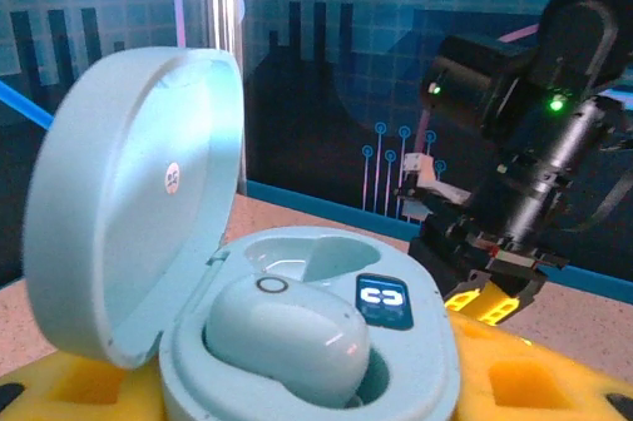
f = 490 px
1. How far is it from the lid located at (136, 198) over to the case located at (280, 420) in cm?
Just about 3.5 cm.
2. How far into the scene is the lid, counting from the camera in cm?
6.7 cm from the camera.
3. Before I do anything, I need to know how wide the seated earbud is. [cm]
Around 1.2 cm, I'd say.
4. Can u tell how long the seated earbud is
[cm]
About 2.0 cm.
